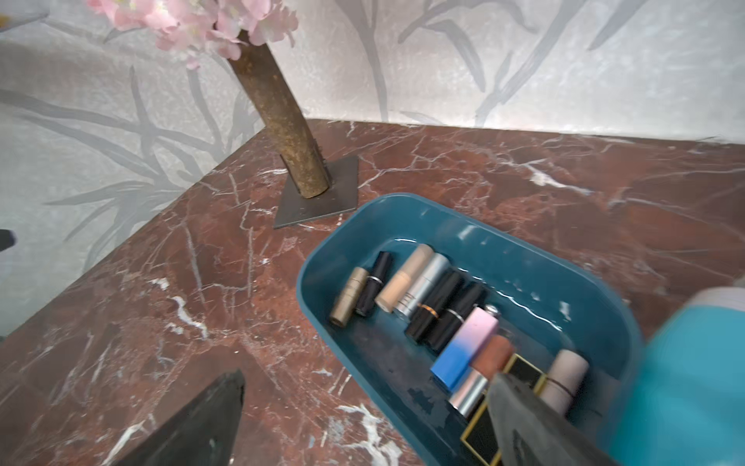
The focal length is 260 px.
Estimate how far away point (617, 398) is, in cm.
14.4
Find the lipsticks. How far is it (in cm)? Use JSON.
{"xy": [423, 288], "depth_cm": 26.7}
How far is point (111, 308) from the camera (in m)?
0.421
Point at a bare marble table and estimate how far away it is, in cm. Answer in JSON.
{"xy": [161, 322], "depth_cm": 37.0}
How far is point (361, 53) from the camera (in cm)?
52.2
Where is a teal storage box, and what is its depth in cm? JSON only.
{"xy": [524, 258], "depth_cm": 22.1}
